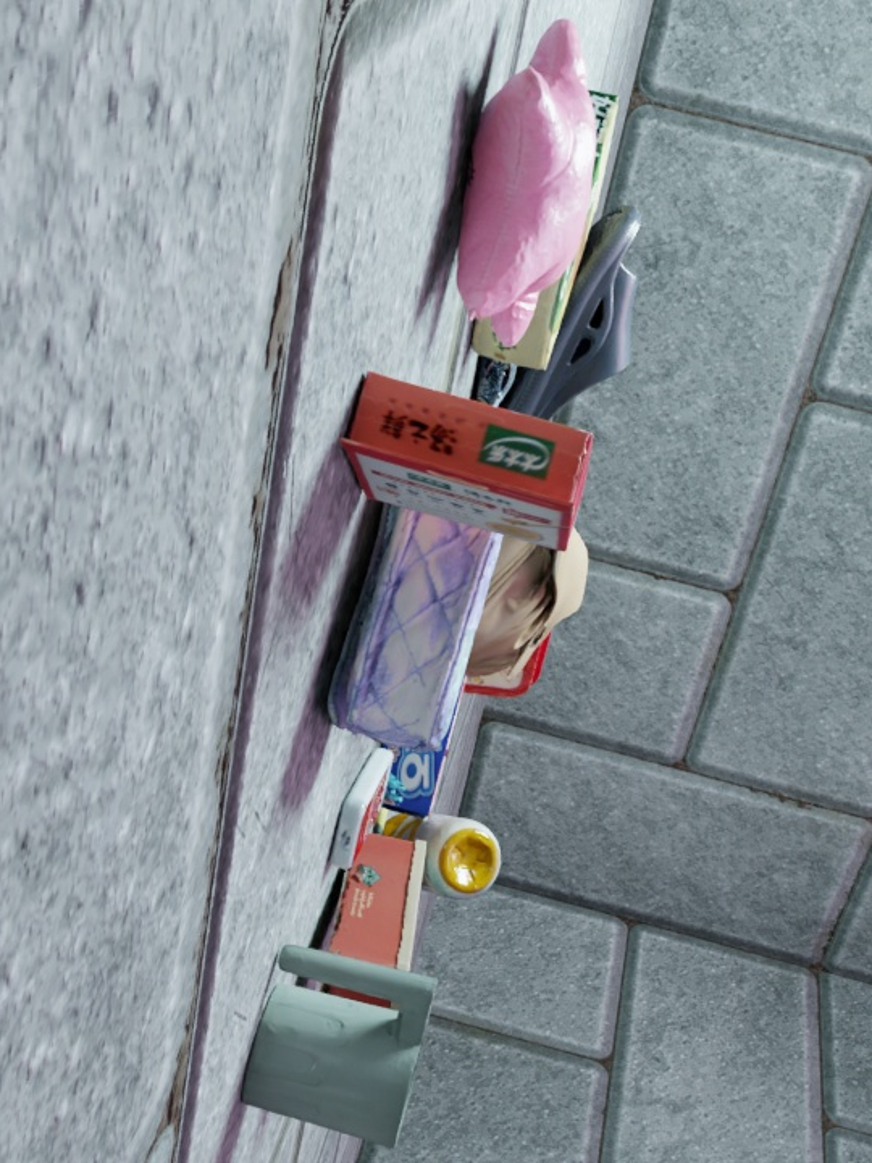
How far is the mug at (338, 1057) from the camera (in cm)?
95.4
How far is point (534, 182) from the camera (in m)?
0.82
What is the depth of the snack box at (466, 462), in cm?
72.8
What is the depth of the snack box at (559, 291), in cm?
117.3
